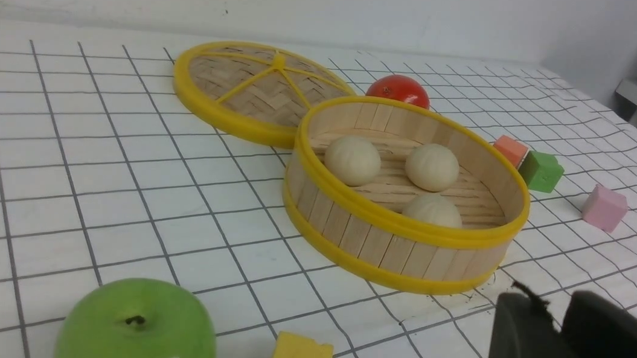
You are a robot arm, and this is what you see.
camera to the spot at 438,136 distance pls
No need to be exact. Around 23 inches.
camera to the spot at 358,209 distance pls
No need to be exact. Around 16 inches.
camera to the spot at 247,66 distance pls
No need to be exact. Around 25 inches.
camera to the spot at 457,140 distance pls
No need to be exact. Around 23 inches.
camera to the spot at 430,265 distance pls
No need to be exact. Around 17 inches.
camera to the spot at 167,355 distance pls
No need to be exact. Around 10 inches.
